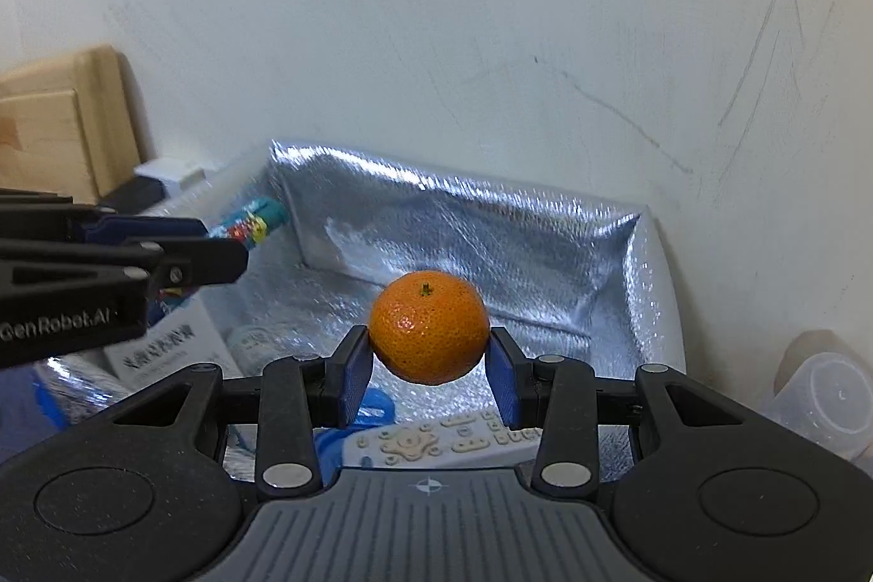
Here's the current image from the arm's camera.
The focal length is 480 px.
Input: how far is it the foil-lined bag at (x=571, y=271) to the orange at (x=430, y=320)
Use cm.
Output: 20.2cm.
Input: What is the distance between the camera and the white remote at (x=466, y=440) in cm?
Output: 24.8cm.
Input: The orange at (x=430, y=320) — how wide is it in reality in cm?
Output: 3.3cm.
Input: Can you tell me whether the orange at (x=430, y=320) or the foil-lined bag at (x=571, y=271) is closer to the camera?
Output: The orange.
